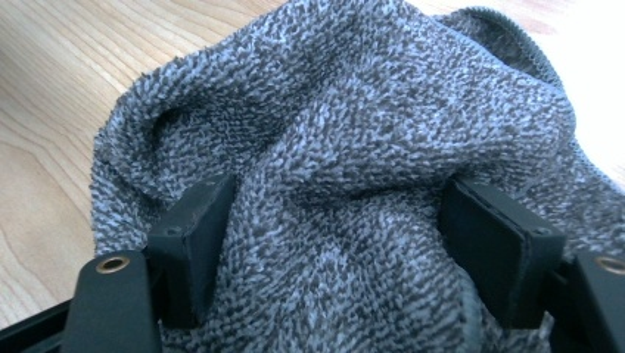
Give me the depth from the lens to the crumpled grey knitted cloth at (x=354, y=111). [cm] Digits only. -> 8.4
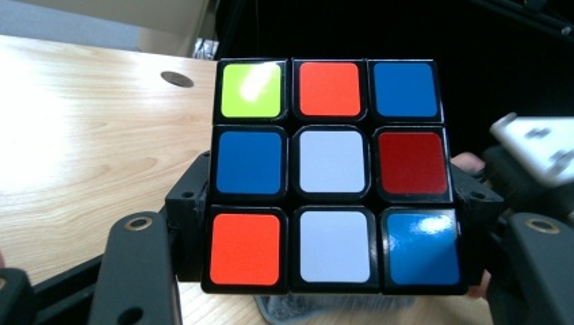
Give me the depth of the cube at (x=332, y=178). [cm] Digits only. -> 7.7
